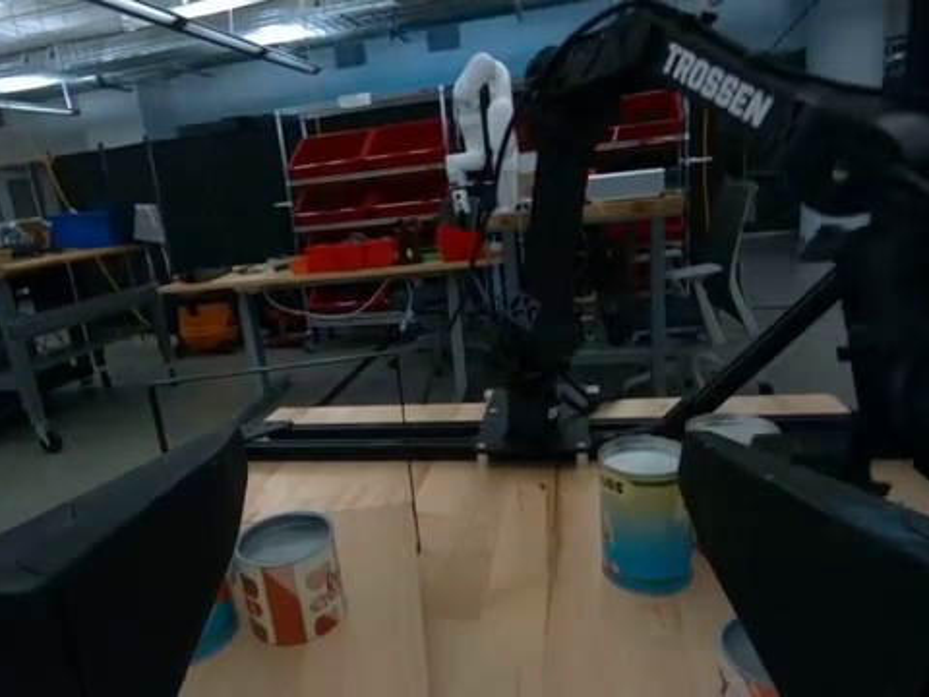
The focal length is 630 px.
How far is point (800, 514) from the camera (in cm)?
7.9
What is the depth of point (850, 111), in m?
0.36
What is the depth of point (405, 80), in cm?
485.3
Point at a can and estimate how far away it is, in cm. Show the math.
Location: (291, 593)
Opposite edges: (277, 515), (299, 643)
Apparent size = √((299 - 277)² + (643 - 515)²) = 130 px
Real size ≈ 7.9 cm
Depth = focal length · real size / apparent size = 630 · 7.9 / 130 = 38.3 cm
